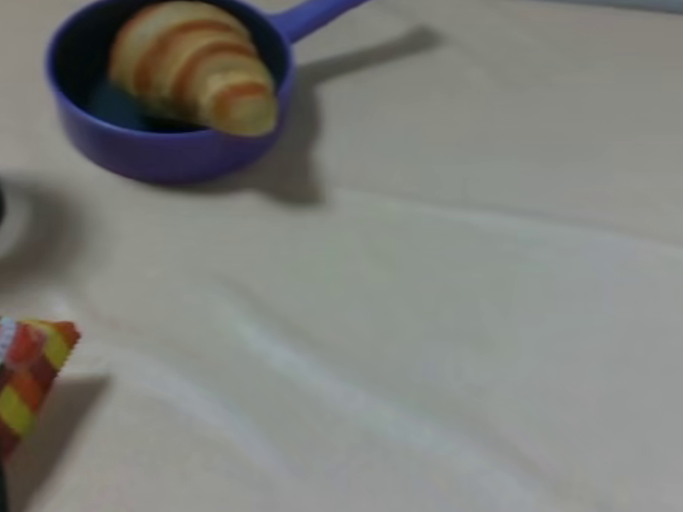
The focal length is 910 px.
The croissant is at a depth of 0.498 m.
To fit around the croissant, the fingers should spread 0.067 m.
